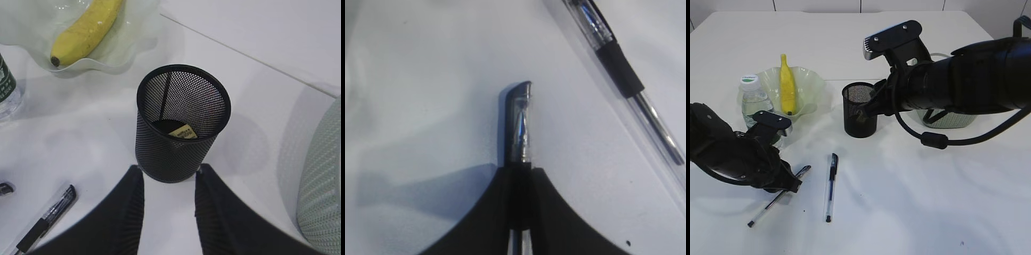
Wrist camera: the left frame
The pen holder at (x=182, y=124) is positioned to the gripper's right.
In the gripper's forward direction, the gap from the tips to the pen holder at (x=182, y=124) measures 0.189 metres.
